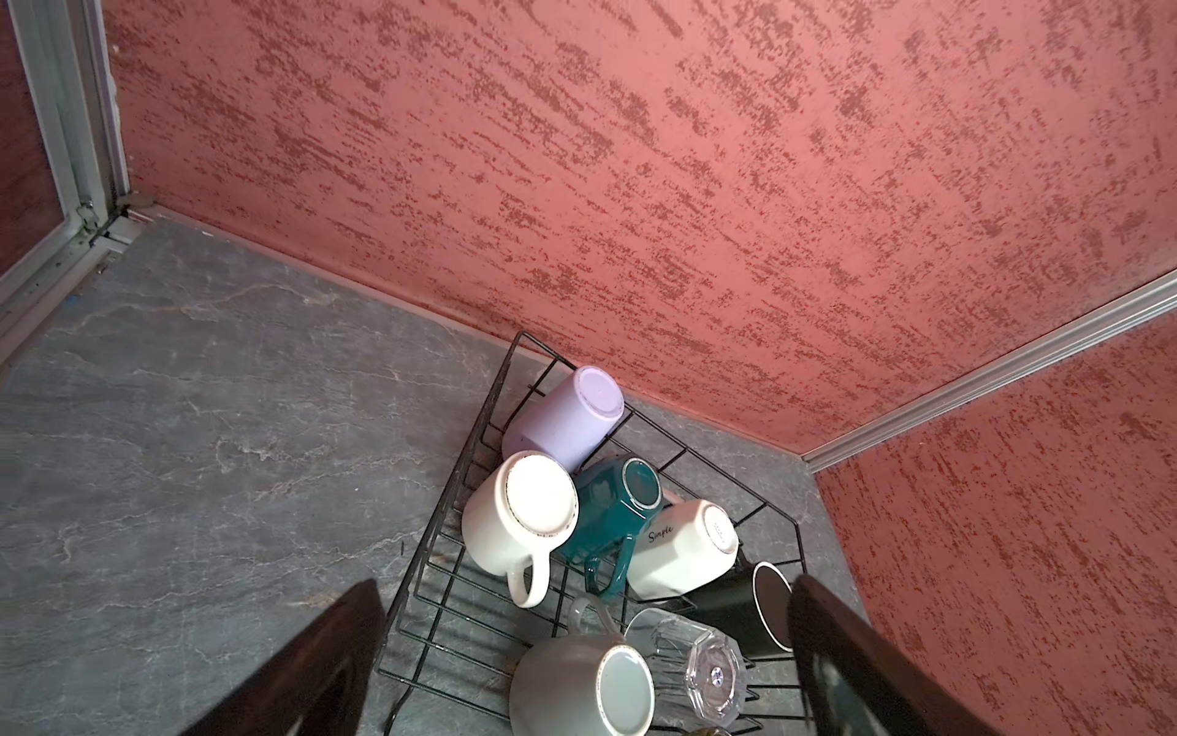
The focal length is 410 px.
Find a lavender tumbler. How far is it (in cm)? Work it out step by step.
Location: (561, 427)
Edge pixels: (540, 400), (593, 450)
Size in the image = √((593 - 540)² + (450 - 400)²) = 73 px
Physical size ≈ 6.9 cm
Distance from the camera = focal length · physical size / size in the image = 410 · 6.9 / 73 = 38.8 cm
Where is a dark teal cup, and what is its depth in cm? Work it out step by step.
Location: (618, 489)
Edge pixels: (583, 566), (635, 455)
Size in the image = √((635 - 583)² + (566 - 455)²) = 123 px
Physical size ≈ 12.2 cm
Distance from the camera = focal length · physical size / size in the image = 410 · 12.2 / 123 = 40.7 cm
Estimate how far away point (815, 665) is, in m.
0.09
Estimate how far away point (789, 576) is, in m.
0.68
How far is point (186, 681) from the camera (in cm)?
26.4
